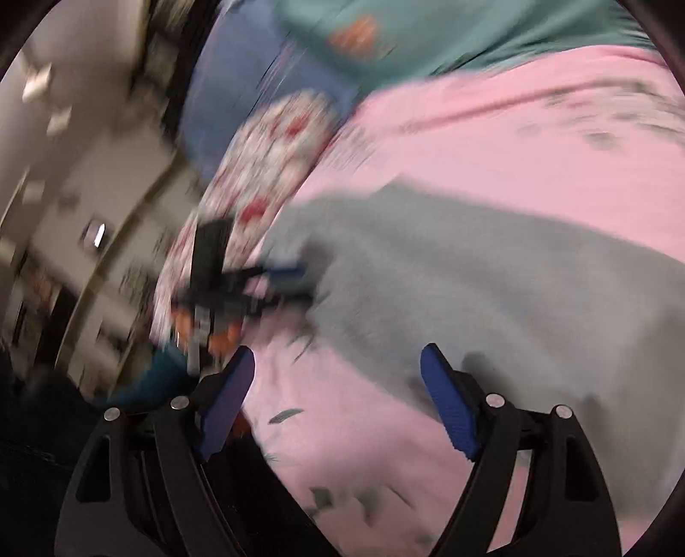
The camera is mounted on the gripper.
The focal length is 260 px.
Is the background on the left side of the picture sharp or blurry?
The background on the left is blurry.
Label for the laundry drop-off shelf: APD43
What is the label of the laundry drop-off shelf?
The laundry drop-off shelf is labelled APD43.
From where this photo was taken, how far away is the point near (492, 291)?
Roughly 5.9 inches
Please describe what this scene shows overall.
A grey piece of fabric or clothing lies on a pink sheet with a leaf pattern, and a dark gripping tool on the left is at its edge. Floral, blue and teal fabrics are behind it, and part of a room is visible on the left. Black gripper fingers with bluish-purple pads are in the foreground.
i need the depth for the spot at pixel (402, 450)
Roughly 5.2 inches
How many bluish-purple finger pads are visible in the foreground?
Two
